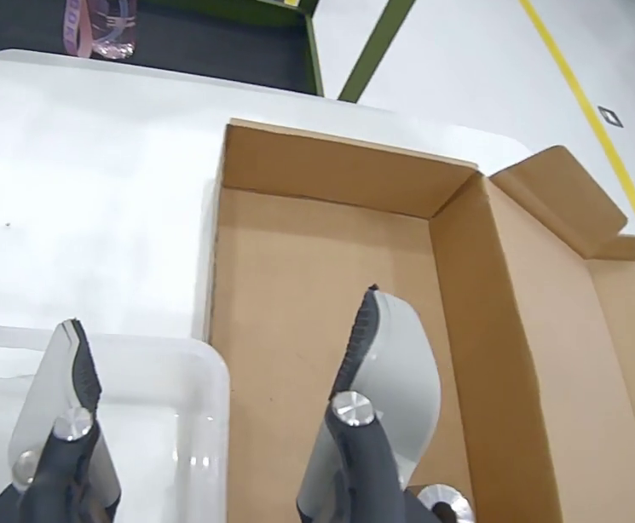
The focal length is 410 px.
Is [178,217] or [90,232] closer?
[90,232]

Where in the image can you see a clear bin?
(176, 373)

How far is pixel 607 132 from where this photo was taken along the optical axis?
6.661 ft

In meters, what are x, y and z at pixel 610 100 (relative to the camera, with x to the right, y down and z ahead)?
(1.369, -0.750, 2.223)

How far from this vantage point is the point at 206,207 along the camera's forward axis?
34.9cm

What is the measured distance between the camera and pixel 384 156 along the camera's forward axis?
0.354 meters

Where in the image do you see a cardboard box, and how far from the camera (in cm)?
(295,268), 34.2 cm

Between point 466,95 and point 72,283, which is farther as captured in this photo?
point 466,95

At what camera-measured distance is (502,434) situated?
293mm

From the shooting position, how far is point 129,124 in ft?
1.198

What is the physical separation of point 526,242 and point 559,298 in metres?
0.055

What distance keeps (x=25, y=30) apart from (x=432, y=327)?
0.760 m

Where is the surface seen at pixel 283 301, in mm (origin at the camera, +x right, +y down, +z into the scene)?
(-28, 31, 324)

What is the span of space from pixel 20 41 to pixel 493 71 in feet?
5.964

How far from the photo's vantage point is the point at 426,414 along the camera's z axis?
0.098 metres

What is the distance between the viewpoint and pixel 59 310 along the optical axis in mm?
262

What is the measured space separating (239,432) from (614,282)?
1.421ft

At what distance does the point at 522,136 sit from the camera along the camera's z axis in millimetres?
1721

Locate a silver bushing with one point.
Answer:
[461,501]

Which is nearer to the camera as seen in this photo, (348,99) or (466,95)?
(348,99)
